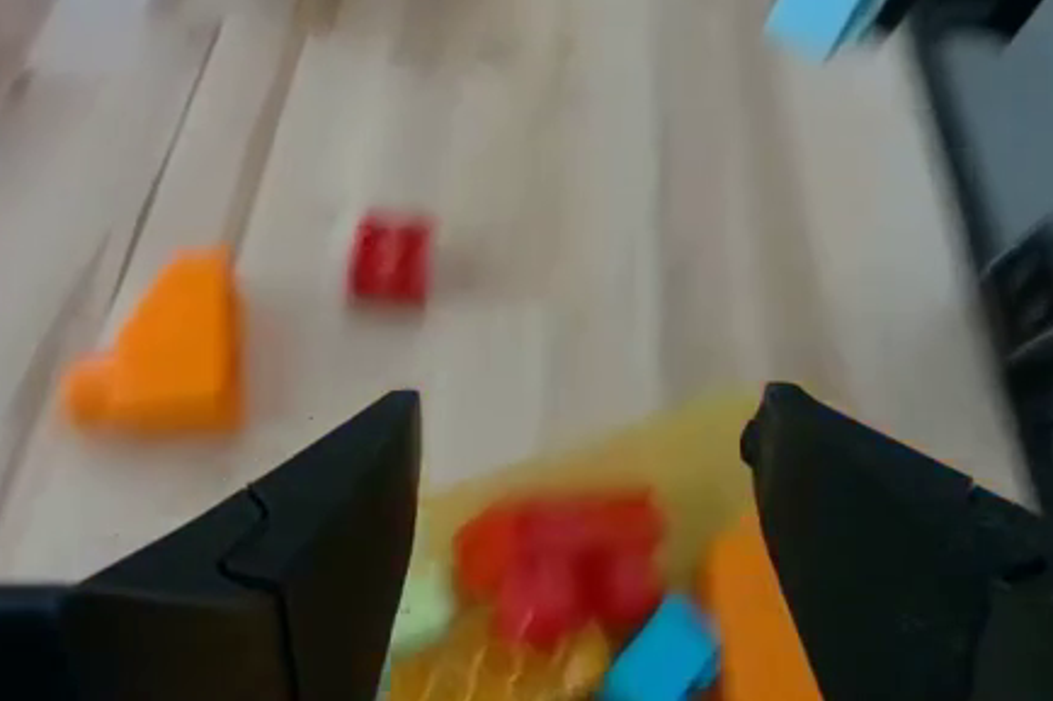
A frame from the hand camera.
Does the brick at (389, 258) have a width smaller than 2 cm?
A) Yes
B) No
B) No
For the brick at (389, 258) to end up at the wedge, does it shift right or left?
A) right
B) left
B) left
